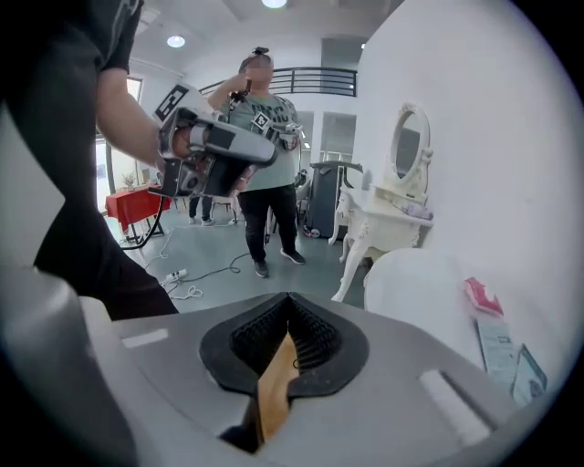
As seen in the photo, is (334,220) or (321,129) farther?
(321,129)

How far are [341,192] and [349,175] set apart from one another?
469 mm

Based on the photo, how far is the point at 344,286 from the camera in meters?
0.893

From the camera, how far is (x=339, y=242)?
192.0 cm

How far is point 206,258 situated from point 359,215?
1525mm

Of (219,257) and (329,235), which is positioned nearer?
(219,257)

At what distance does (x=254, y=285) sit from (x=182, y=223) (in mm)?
1997

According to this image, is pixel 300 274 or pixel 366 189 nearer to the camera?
pixel 300 274

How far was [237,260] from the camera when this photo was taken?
1401mm

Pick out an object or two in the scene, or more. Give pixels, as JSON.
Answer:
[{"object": "green shirt", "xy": [282, 166]}, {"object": "oval mirror", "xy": [408, 136]}]

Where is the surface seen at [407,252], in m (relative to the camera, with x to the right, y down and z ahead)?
(0.306, 0.060, 0.303)

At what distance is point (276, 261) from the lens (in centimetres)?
144.9

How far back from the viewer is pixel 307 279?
1227 mm

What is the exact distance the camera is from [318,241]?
6.274 feet

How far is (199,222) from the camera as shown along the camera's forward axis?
217.1 cm

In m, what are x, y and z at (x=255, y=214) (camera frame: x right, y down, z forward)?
(-0.294, -0.119, 1.056)

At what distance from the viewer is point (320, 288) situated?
1133 millimetres

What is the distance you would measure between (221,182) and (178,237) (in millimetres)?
2176
